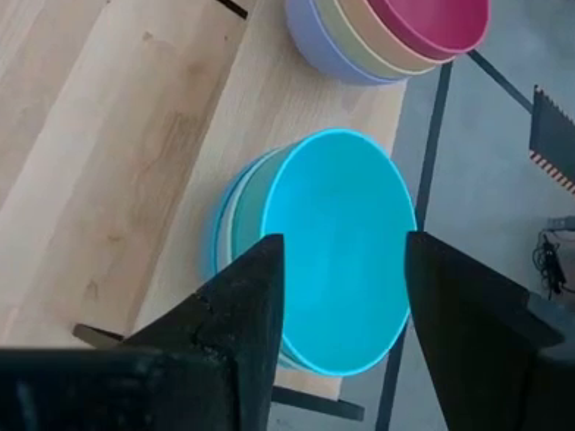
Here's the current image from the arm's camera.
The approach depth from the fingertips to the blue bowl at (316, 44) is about 29.4 cm.
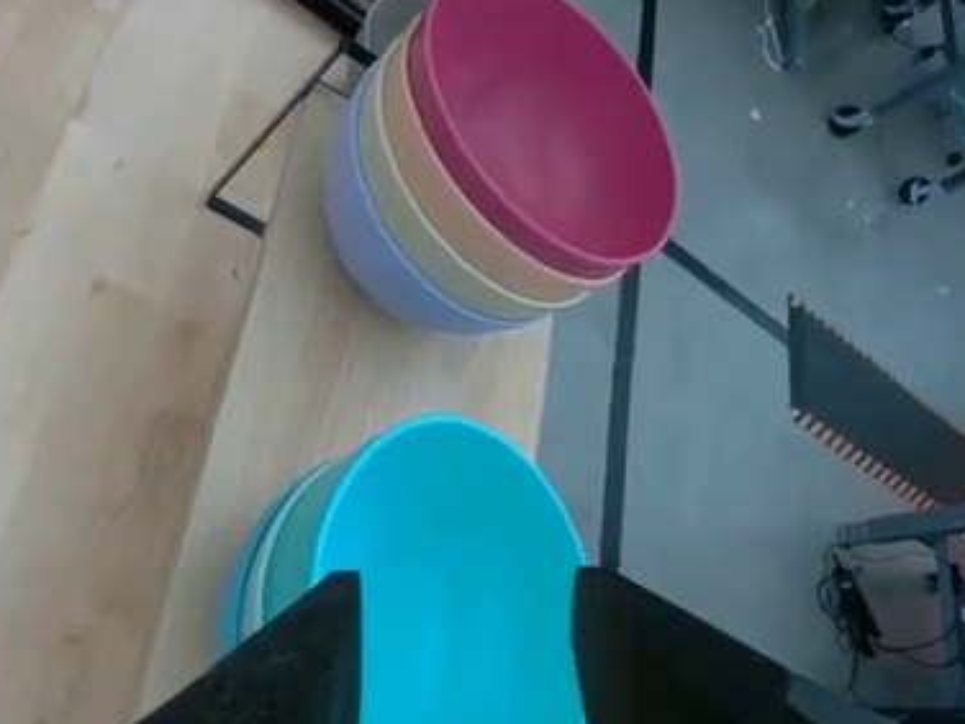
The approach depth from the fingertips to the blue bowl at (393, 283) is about 29.7 cm.
